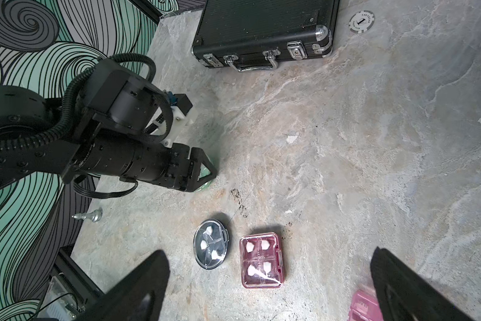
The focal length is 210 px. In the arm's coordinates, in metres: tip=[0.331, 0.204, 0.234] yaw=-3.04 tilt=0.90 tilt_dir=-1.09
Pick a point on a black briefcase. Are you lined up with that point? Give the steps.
Black briefcase: pixel (270, 7)
Spot straight below the gripper: (334, 237)
Gap right in the image: about -0.064 m
Gap up in the image: about 0.362 m
Image right, in the arm's axes = (cos(yaw), sin(yaw)) = (cos(-3.04), sin(-3.04)) = (-0.995, -0.101)
Image up, in the arm's axes = (-sin(yaw), cos(yaw)) = (0.101, -0.995)
Move = gap right * image right + gap up * image up = -0.064 * (-0.995, -0.101) + 0.362 * (0.101, -0.995) = (0.100, -0.354) m
New position = tip + move = (0.331, 0.204) + (0.100, -0.354) = (0.431, -0.150) m
Length of the move = sqrt(0.100^2 + (-0.354)^2) = 0.368 m
Lined up (within 0.02 m)? 0.368 >= 0.02, so no
